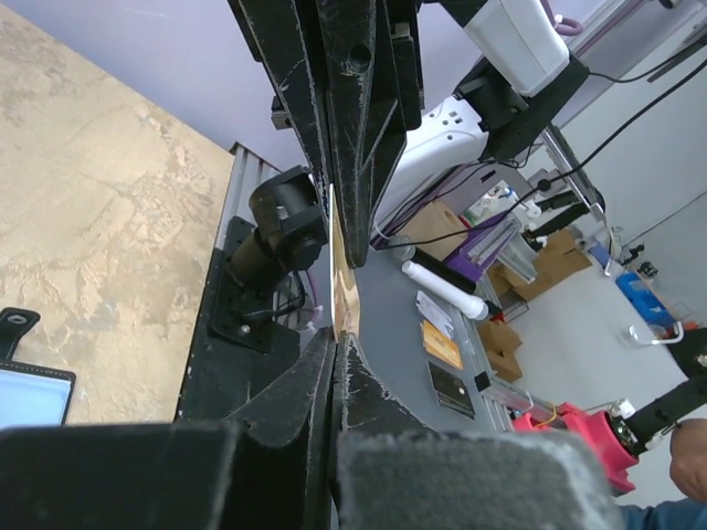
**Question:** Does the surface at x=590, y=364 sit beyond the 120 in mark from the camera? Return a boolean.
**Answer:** false

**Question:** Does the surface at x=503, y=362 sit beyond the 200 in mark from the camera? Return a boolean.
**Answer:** false

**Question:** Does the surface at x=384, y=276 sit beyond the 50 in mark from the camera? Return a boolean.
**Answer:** false

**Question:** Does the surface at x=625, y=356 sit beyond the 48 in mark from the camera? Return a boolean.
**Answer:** true

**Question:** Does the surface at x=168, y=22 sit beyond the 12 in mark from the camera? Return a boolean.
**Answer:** true

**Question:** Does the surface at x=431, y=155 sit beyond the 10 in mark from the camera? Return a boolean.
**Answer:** true

